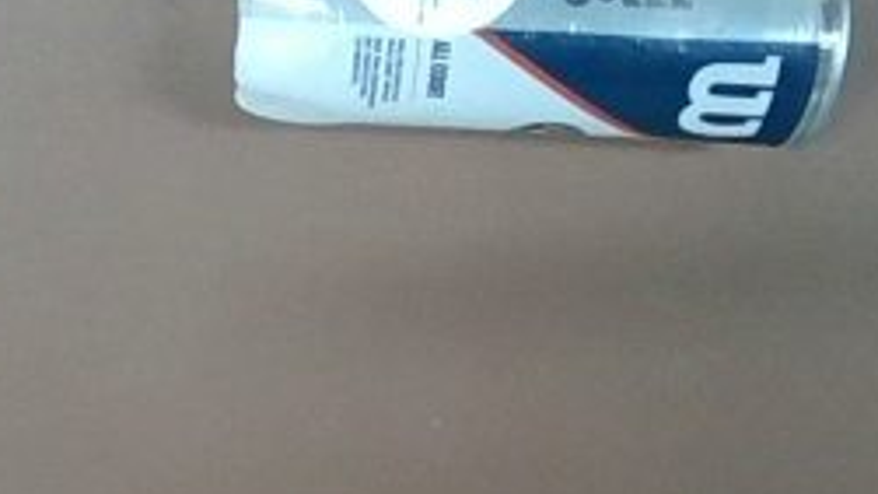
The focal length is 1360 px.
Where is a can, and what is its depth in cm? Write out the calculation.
Position in the image: (390, 26)
Edge pixels: (241, 18), (849, 47)
Size in the image = sqrt((849 - 241)^2 + (47 - 18)^2) = 609 px
Physical size: about 21.4 cm
Distance = focal length * physical size / size in the image = 1360 * 21.4 / 609 = 47.8 cm
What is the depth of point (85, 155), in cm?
56.6
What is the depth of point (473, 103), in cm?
49.0
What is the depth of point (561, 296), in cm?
57.6
